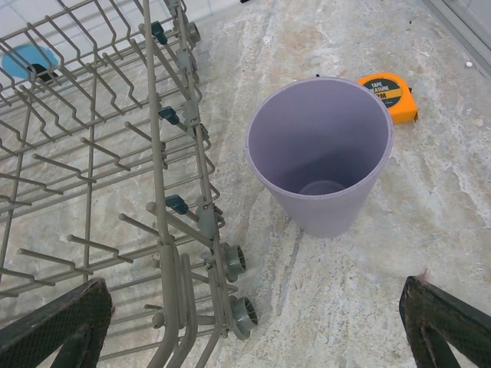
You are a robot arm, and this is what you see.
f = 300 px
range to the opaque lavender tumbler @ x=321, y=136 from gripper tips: 0.171 m
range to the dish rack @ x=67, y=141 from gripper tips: 0.436 m
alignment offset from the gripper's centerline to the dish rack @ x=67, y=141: 0.268 m to the left and 0.059 m down
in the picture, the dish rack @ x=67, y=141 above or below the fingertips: above
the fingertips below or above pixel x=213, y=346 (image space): above
